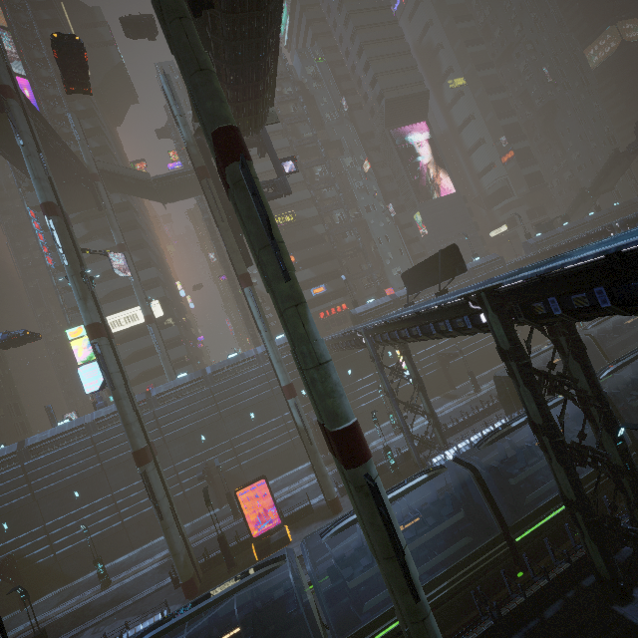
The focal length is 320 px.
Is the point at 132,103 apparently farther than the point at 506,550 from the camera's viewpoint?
Yes

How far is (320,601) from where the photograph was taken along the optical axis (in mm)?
11891

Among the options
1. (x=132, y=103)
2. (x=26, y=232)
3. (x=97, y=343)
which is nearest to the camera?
(x=97, y=343)

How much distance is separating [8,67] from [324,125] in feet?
143

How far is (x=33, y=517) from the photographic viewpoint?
29.9 metres

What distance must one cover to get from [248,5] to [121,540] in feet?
140

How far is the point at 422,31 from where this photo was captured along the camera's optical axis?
7556 centimetres

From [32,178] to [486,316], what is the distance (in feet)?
97.0

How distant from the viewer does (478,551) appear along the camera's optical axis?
1327cm

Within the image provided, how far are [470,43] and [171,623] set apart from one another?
101272 mm

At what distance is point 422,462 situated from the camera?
24391mm

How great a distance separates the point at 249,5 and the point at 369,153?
49234 mm

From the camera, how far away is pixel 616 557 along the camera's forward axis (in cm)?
1281

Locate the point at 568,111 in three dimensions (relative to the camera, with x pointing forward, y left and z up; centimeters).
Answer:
(7194, -5631, 4687)

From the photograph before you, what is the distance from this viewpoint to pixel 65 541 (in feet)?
98.6

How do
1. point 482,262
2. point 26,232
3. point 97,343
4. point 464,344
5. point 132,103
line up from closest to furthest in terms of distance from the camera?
point 97,343 < point 464,344 < point 482,262 < point 132,103 < point 26,232

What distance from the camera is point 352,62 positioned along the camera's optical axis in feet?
191

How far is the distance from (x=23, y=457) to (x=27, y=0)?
61.1 metres

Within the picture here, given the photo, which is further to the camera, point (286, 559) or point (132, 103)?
point (132, 103)

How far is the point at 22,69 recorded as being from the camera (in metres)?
46.6

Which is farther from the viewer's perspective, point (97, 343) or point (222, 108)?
point (97, 343)

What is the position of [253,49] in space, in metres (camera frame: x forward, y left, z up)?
(16.73, 3.43, 14.15)

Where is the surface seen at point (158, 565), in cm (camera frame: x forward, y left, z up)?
(2655, 1340, -2053)
